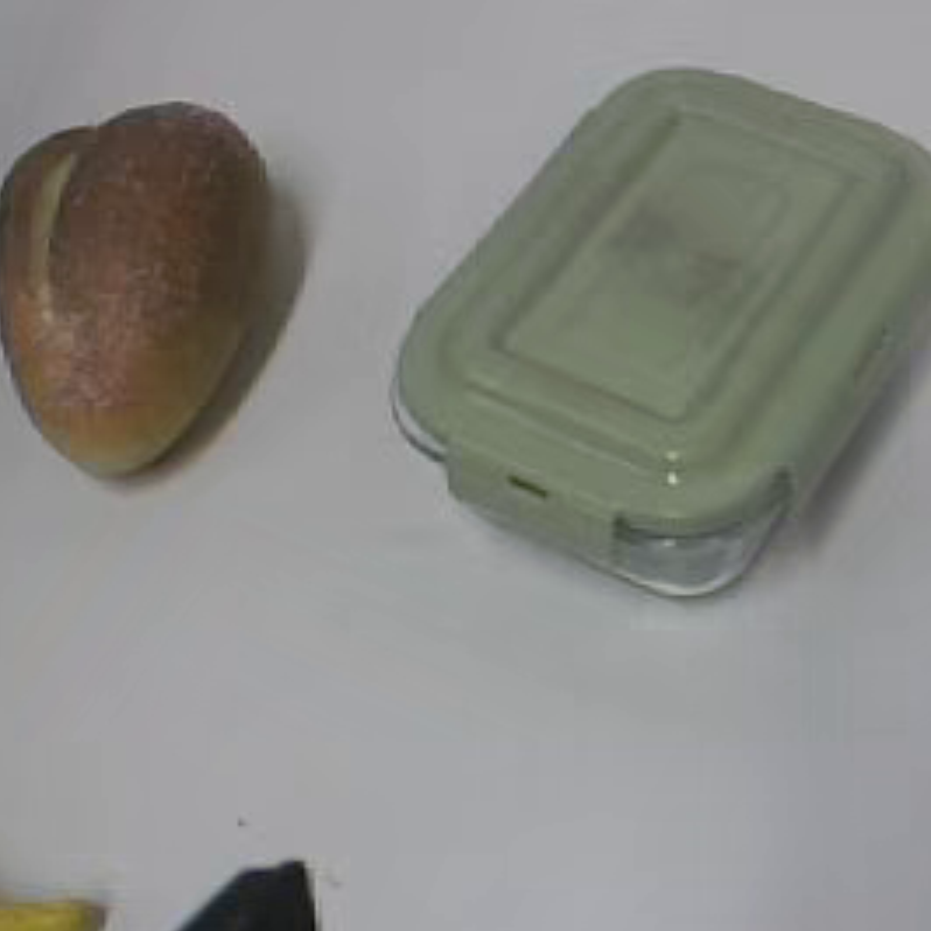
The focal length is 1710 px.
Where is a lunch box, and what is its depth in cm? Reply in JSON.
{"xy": [670, 306], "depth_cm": 41.1}
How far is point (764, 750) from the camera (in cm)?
41.0
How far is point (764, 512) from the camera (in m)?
0.395
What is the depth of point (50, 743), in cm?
41.8
